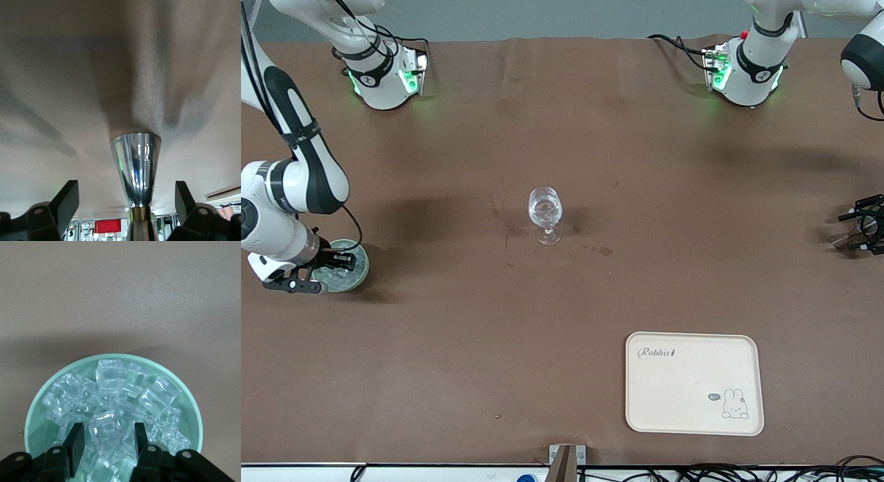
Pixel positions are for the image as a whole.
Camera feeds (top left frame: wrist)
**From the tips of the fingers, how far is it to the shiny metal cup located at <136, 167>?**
Around 40 millimetres

